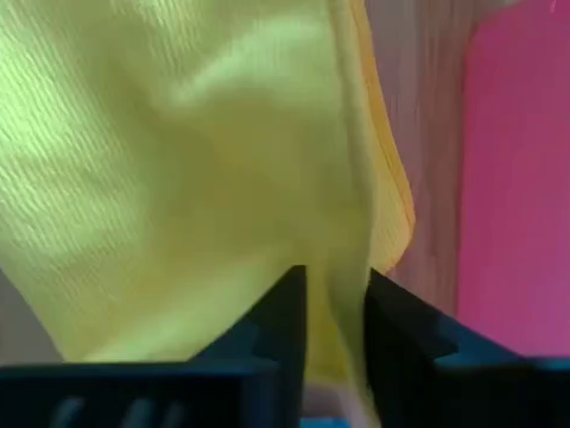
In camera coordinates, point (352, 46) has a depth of 13.0 centimetres.
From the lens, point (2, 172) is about 12.2 centimetres away.
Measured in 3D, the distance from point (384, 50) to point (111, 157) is 10.5 centimetres.
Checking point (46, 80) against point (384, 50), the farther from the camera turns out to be point (384, 50).
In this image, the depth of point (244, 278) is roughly 15.5 centimetres.
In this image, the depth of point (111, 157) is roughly 13.2 centimetres.
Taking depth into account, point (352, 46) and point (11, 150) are 11.5 centimetres apart.
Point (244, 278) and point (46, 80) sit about 9.5 centimetres from each other.
